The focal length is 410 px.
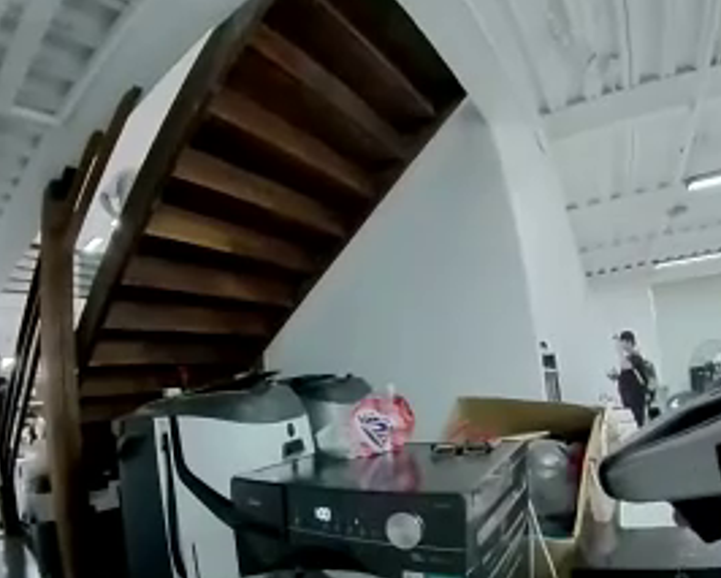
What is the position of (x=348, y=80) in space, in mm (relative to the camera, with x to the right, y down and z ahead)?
(-35, -957, 1851)

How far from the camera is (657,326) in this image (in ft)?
15.708

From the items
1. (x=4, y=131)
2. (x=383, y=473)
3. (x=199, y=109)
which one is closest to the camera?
(x=383, y=473)

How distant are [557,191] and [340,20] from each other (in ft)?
6.527

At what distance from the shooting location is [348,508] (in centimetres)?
69.2

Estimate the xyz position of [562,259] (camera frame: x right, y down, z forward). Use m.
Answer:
(1.271, -0.216, 2.568)

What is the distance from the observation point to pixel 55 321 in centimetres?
174.3

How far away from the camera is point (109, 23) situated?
141.7cm

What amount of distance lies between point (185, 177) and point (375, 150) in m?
1.035

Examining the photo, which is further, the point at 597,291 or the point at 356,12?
the point at 597,291

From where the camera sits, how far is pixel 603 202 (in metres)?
4.033

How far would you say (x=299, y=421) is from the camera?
4.620ft

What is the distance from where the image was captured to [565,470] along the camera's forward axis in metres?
1.337

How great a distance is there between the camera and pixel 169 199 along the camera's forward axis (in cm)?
166.6

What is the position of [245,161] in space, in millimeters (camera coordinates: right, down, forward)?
(-498, -583, 1799)

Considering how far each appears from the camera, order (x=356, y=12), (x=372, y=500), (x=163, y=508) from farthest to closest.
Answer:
(x=356, y=12) > (x=163, y=508) > (x=372, y=500)

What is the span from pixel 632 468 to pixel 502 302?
1967mm

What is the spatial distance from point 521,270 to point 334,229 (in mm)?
1027

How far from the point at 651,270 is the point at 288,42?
5201 mm

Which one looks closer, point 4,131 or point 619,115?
point 4,131

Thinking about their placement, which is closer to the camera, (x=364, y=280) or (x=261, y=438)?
(x=261, y=438)

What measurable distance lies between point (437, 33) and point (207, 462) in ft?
5.939

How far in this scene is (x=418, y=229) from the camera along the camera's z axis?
2.307 meters
